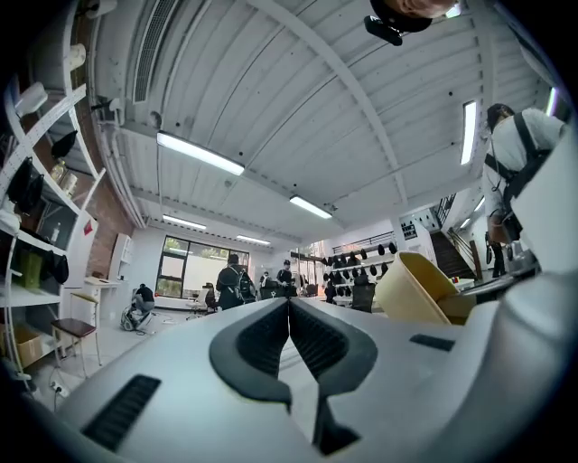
Q: Can you see whether the surface at (177,221) or the surface at (208,132) is farther from the camera?
A: surface at (177,221)
Q: closer one? the surface at (402,166) / the surface at (246,129)
A: surface at (246,129)
Q: For this image, determine the depth of the surface at (192,266). [cm] Just the number.
A: 454
